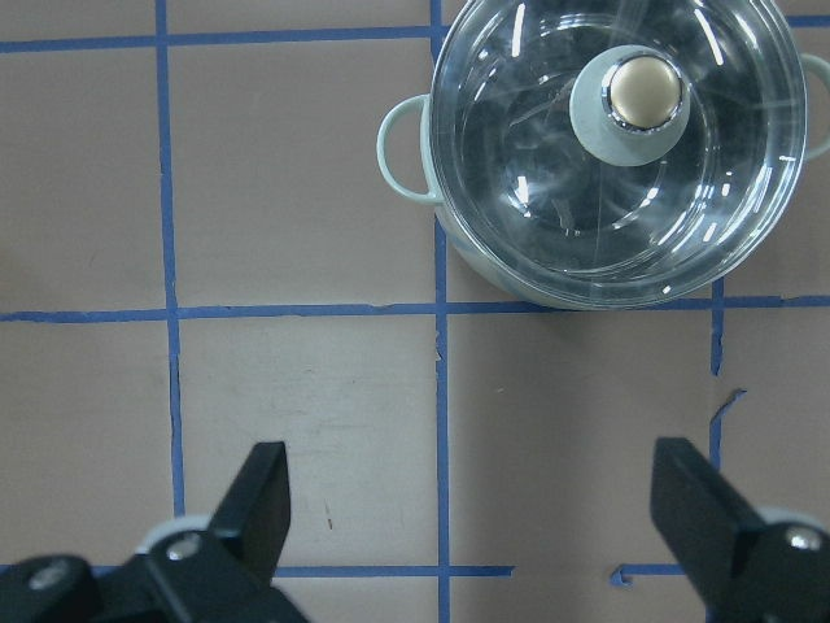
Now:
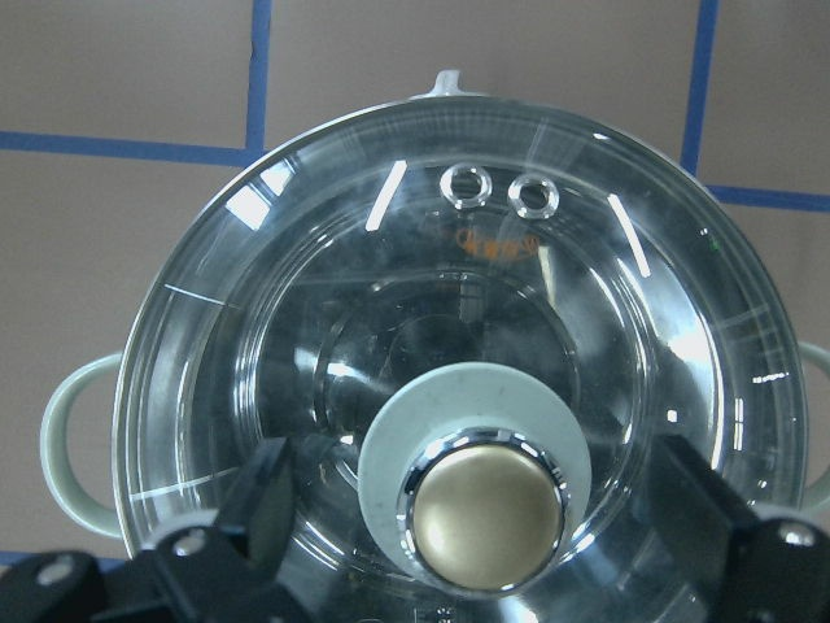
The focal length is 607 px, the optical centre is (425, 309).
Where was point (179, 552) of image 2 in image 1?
on the gripper
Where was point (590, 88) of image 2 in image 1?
out of view
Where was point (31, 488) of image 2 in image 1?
[305, 262]
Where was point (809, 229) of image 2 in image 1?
[811, 38]
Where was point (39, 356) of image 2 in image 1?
[307, 173]
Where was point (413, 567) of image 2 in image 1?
[609, 134]
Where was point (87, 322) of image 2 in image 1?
[336, 147]
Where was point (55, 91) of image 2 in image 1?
[308, 0]
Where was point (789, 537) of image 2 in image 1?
on the gripper
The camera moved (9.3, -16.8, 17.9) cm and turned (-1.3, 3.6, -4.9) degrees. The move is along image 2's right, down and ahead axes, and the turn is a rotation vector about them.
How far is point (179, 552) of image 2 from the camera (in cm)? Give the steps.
Match in image 1: it moves with the camera, so can't triangulate
Depth ≈ 9.6 cm
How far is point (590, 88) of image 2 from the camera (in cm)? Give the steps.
Match in image 1: out of view, so can't triangulate
Depth ≈ 33.7 cm
